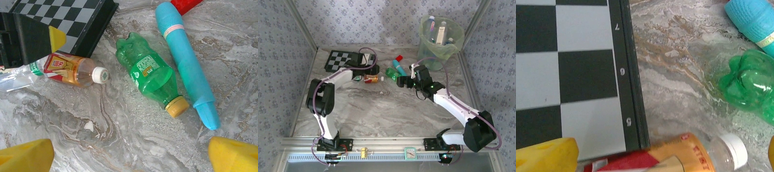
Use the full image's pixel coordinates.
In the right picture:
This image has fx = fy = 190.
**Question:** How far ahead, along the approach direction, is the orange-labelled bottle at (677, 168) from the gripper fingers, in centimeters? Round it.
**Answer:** About 2 centimeters.

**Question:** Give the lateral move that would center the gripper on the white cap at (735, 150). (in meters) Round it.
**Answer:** 0.05 meters to the right.

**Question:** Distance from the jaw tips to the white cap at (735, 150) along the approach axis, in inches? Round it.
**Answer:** About 2 inches.

